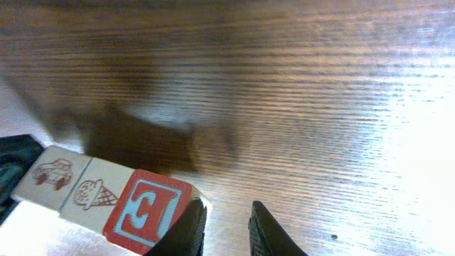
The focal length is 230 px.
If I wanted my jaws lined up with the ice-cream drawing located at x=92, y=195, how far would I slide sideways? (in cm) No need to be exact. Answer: 6 cm left
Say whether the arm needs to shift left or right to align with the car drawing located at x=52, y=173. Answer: Left
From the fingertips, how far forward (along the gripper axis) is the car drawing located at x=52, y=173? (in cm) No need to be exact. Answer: Roughly 2 cm
